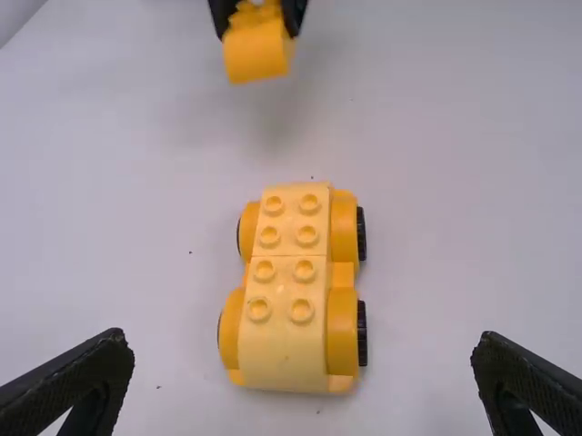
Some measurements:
1. closer to camera: point (116, 66) or point (481, 413)?
Point (481, 413) sits closer.
2. Distance from camera: which is greater, point (556, 270) or point (3, 159)?
I'd go with point (3, 159).
3. Please identify which of point (70, 15) and point (147, 334) is nearest the camera.
Point (147, 334) is closest.
4. What's the z-distance of point (516, 282) from the camera in millimeters?
Roughly 161 mm from the viewpoint.
5. Point (516, 282) is how far from point (147, 334) in millimeters?
Looks like 181 mm.
